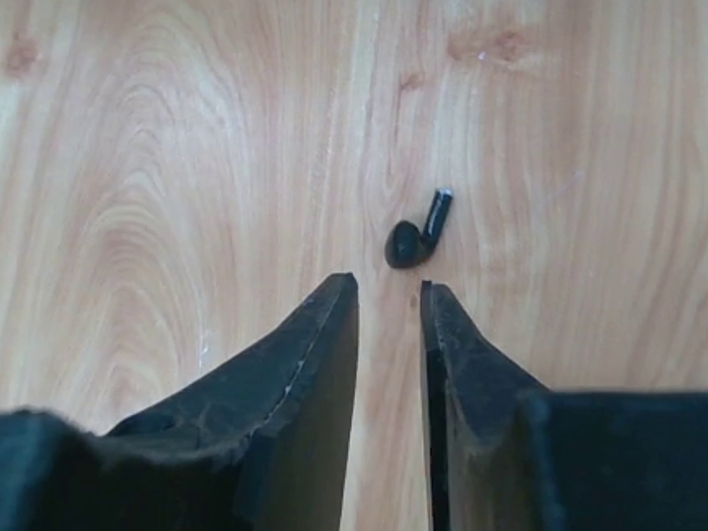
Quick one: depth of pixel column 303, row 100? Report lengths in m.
approximately 0.246 meters
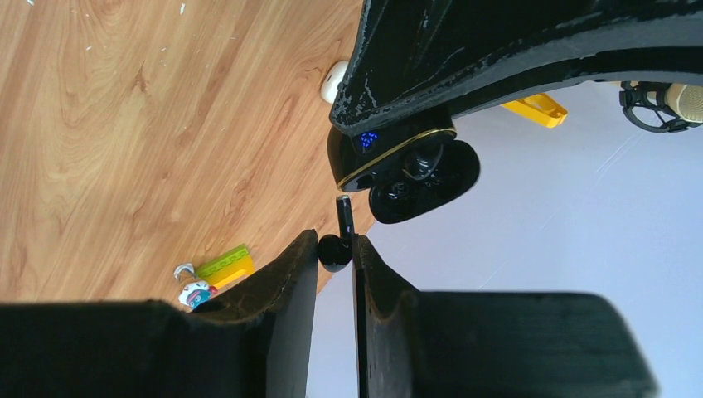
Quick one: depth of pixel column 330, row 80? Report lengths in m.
approximately 0.419 meters
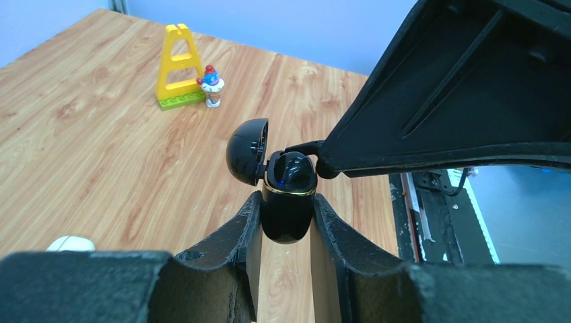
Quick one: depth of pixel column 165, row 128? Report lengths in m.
approximately 0.491 meters
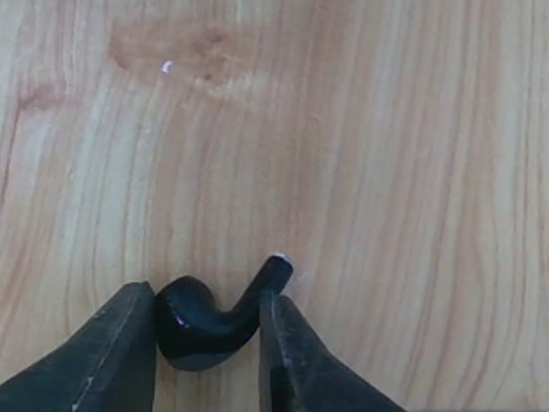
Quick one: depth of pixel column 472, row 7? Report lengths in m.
approximately 0.174 meters
